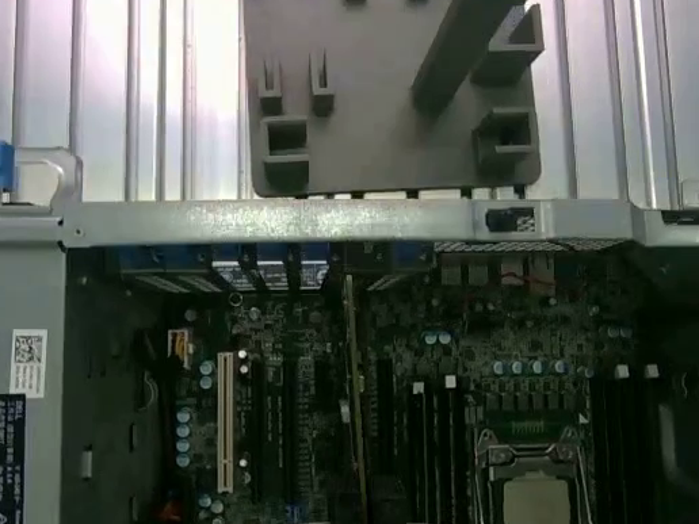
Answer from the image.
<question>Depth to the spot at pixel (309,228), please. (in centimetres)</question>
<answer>20.8 cm.</answer>
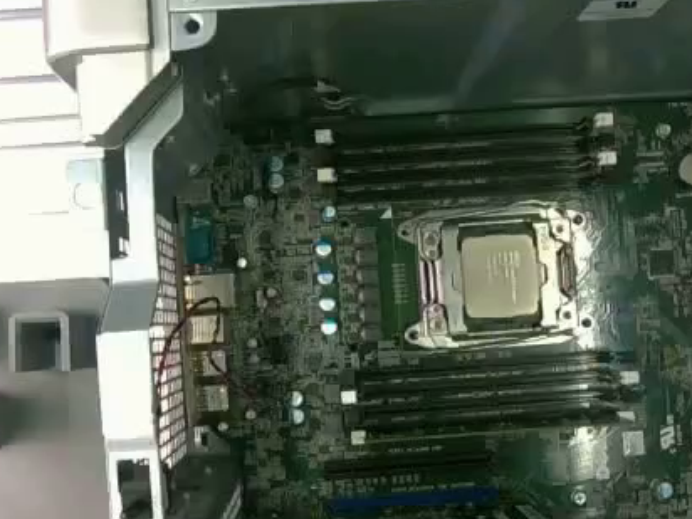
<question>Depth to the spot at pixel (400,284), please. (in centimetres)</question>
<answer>35.9 cm.</answer>
